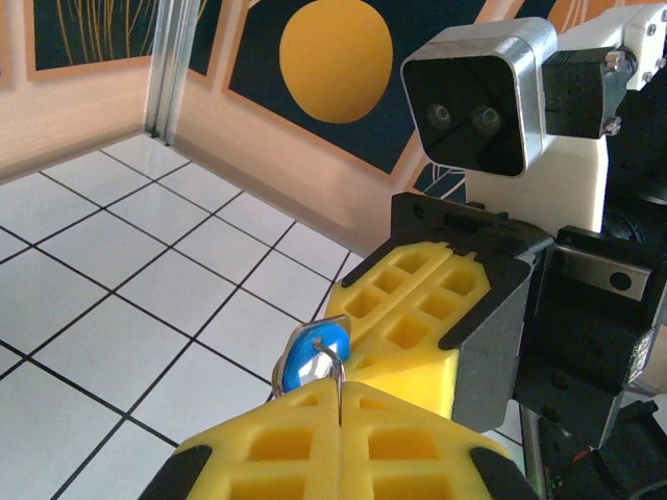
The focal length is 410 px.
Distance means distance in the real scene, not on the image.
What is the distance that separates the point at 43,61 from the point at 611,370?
62.0cm

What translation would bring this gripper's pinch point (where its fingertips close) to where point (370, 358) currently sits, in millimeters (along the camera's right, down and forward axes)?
(9, -5, 21)

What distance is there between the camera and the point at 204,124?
28.82 inches

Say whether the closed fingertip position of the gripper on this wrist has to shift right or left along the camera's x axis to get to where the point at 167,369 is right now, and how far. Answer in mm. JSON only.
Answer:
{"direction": "left", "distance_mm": 159}

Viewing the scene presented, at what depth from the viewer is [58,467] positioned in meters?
0.304

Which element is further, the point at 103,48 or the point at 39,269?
the point at 103,48

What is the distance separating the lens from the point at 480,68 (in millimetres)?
116

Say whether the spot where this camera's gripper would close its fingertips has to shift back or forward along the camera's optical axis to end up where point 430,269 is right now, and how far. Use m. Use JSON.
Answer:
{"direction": "forward", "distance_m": 0.040}

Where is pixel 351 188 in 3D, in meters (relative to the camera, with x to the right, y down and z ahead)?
(0.035, -0.110, 0.709)

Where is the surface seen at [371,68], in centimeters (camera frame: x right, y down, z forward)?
(5.9, -27.3, 60.8)

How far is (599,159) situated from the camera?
0.421ft

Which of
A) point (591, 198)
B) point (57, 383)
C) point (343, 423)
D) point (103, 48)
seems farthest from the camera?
point (103, 48)

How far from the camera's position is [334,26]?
23.40 inches

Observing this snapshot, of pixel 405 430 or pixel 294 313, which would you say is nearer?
pixel 405 430

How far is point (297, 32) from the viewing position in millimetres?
614

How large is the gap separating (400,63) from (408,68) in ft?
1.677

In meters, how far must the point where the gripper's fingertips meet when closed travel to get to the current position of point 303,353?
0.015

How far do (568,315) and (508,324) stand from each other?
0.031 metres

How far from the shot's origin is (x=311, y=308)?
1.754 feet

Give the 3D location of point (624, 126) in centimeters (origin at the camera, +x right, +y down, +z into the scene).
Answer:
(12.2, -5.2, 17.0)

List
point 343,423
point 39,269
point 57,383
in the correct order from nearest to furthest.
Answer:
point 343,423 < point 57,383 < point 39,269

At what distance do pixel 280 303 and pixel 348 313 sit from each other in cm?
39.7

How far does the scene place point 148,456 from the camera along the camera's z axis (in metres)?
0.333

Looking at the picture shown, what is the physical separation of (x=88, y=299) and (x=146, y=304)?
0.055 metres

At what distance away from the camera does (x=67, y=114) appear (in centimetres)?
55.8

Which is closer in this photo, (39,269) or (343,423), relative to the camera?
(343,423)

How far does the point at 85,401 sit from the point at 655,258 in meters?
0.397
